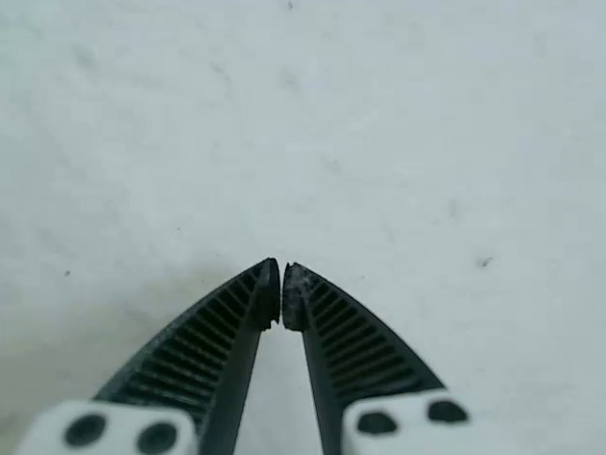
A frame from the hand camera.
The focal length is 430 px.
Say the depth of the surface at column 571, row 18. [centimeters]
19.3 cm.
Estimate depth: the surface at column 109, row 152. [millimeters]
About 142 mm from the camera.
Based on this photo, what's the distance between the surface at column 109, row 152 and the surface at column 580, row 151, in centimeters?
roughly 18.9 cm
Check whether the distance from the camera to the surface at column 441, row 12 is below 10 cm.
No
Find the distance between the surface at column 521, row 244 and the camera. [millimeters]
Roughly 178 mm.
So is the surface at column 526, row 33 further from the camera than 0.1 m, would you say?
Yes
